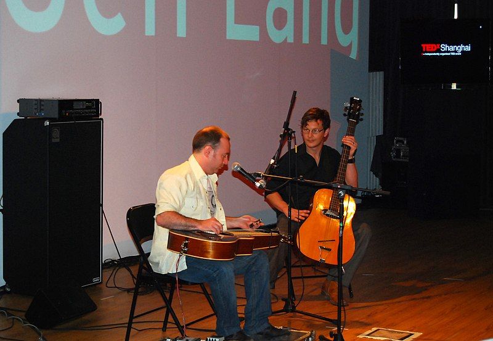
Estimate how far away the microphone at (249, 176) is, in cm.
403.1
